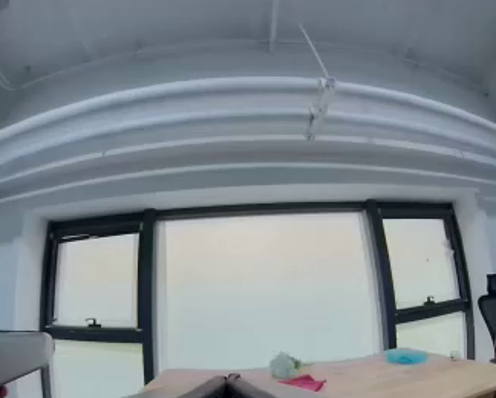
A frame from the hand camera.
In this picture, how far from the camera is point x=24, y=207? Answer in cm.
128.3 cm

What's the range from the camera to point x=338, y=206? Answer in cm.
170.8 cm

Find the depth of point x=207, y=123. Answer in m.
1.201 m

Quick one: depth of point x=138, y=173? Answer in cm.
140.4 cm

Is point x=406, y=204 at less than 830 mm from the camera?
No

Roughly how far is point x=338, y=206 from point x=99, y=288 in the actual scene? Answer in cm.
186.2 cm

